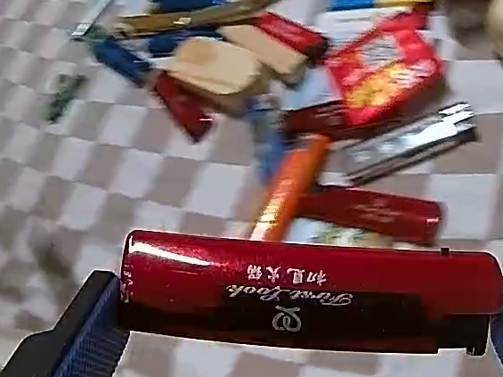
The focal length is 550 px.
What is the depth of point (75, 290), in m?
0.361
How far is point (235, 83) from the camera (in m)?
0.368
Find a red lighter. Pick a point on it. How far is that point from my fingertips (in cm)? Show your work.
Where the fingertips would meet: at (317, 286), depth ≈ 12.9 cm
Red lighter: at (308, 291), depth ≈ 10.5 cm
Ahead = object depth − fingertip depth = 10.5 − 12.9 = -2.4 cm
Right of the fingertips ≈ -0.2 cm
Down from the fingertips ≈ -0.6 cm
Straight-line distance = √(ahead² + right² + down²) = √((-2.4)² + (-0.2)² + (-0.6)²) = 2.5 cm
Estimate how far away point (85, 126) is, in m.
0.449
